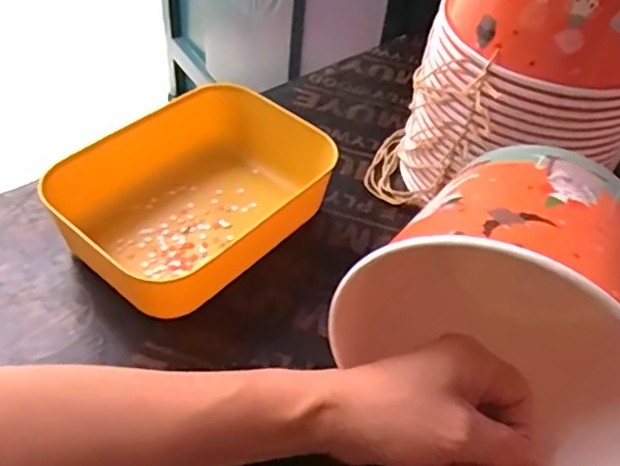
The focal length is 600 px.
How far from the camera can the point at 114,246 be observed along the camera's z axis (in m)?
0.440

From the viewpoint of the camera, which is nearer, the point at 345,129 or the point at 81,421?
the point at 81,421

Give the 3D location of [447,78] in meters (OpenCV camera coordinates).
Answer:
(0.096, -0.108, 0.420)

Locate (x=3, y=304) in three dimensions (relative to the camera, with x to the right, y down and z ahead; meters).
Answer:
(-0.206, 0.048, 0.402)

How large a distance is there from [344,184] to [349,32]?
40.0 cm

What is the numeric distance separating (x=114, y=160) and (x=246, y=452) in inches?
9.69

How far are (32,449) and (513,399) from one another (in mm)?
241

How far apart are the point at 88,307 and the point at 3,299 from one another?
0.057 m

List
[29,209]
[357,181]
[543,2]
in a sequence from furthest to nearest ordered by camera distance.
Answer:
[357,181] > [29,209] > [543,2]

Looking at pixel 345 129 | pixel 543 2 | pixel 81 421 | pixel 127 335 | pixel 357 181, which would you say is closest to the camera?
pixel 81 421

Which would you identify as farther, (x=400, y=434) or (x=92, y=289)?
(x=92, y=289)

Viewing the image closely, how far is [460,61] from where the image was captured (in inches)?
15.90

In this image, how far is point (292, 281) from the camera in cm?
43.2

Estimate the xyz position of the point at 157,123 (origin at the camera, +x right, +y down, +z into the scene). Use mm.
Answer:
(-119, -85, 468)

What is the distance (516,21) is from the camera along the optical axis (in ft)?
1.200

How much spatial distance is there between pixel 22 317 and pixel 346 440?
0.769 feet

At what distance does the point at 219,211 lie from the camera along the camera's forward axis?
0.475m

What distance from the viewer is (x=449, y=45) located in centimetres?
42.1

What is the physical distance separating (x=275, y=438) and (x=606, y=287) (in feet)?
0.559

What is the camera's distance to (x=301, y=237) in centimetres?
45.8

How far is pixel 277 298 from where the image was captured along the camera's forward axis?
16.58 inches

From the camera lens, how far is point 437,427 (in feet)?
0.940
